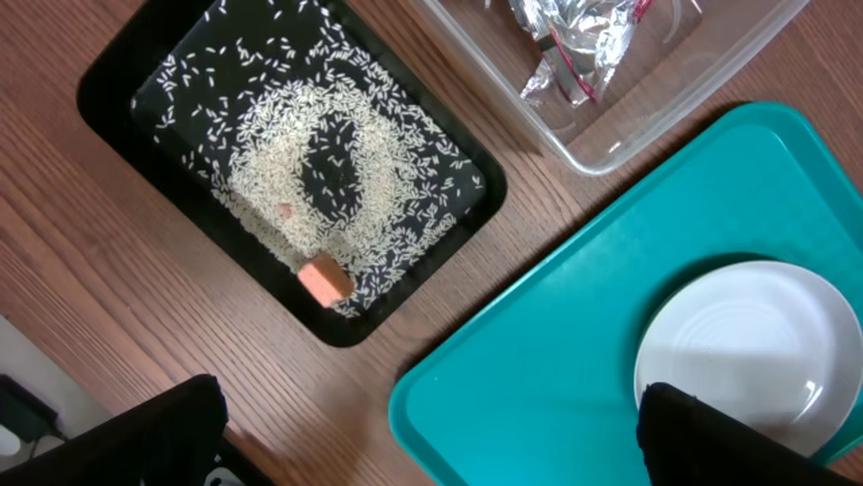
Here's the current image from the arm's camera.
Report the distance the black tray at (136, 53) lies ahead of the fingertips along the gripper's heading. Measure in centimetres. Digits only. 26.8
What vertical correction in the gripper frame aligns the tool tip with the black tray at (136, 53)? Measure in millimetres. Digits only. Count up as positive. 58
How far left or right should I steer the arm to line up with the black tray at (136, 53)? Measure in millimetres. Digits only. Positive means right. -213
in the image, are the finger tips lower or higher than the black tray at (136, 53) lower
